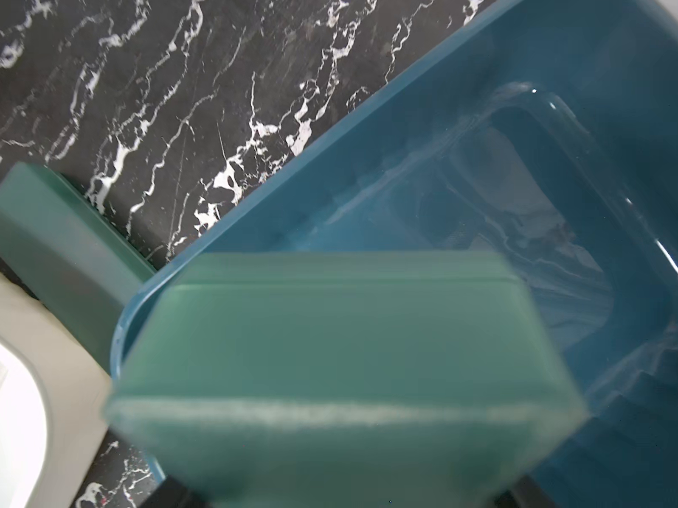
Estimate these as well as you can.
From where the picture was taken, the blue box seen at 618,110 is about 17 centimetres away.
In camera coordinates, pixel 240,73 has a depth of 25 centimetres.
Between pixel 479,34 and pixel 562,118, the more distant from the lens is pixel 562,118.
